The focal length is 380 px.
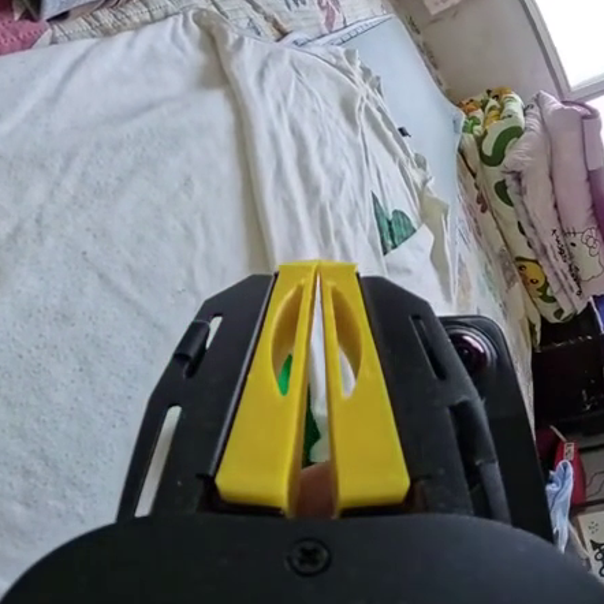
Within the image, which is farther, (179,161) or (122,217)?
(179,161)

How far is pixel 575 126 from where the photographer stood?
1.138m

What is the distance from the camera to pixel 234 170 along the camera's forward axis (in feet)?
1.044

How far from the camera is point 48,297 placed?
182mm

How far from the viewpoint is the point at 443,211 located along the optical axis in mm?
677

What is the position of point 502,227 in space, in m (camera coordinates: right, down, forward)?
(0.849, -0.299, 1.471)

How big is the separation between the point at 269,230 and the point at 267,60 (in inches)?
8.82

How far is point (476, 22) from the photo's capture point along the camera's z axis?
1557 millimetres

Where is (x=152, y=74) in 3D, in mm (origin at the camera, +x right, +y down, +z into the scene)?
(-129, -188, 273)

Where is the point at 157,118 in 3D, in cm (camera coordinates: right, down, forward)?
(-11.4, -14.0, 26.6)

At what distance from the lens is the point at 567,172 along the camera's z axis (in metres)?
1.240

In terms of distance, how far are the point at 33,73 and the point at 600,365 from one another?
2493 mm

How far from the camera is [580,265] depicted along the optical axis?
4.612ft

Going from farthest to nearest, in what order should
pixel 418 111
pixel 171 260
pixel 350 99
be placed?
1. pixel 418 111
2. pixel 350 99
3. pixel 171 260

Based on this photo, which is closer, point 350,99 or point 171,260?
point 171,260

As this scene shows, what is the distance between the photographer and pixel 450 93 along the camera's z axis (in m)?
1.845

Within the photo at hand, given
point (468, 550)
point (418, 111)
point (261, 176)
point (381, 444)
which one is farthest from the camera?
point (418, 111)

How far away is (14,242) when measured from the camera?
0.557 ft

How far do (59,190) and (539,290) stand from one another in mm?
1861

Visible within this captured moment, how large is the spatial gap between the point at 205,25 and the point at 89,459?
0.418m

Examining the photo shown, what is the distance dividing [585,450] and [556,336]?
1010mm

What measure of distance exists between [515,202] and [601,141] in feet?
1.433

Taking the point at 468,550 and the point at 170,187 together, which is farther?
the point at 170,187
